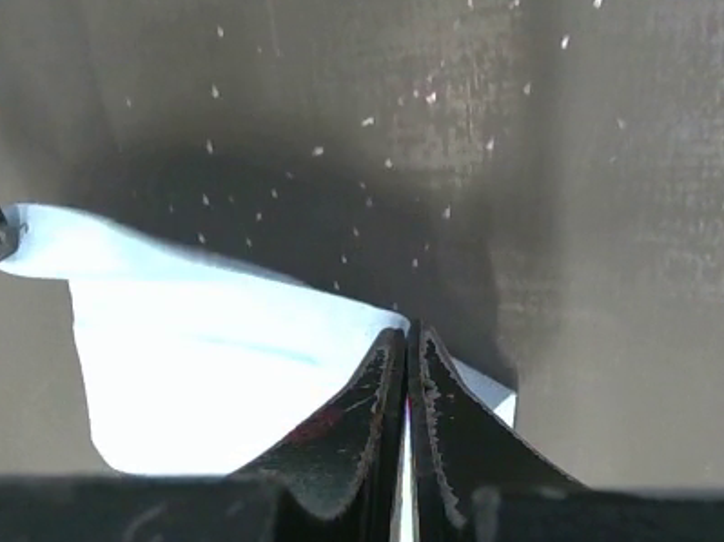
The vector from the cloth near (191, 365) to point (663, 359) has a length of 13.7 cm.
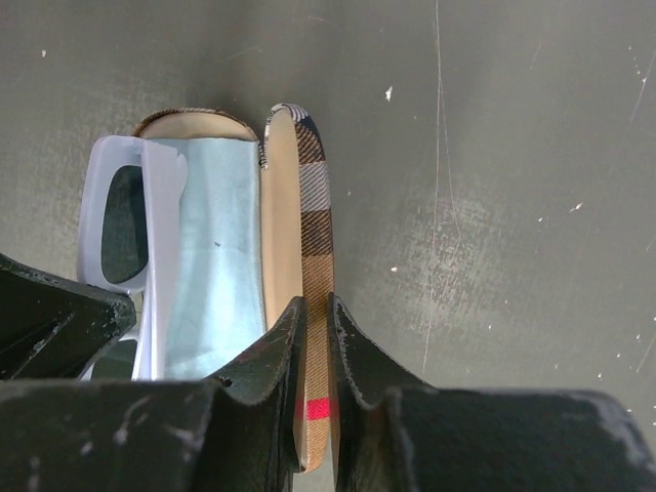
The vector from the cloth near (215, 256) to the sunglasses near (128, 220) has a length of 4.4 cm.
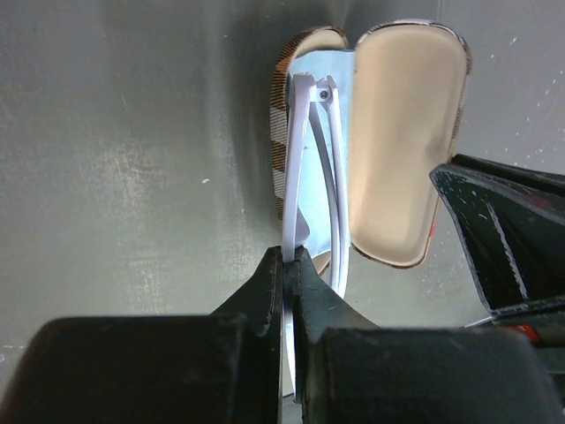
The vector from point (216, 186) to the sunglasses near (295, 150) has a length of 11.3 cm.
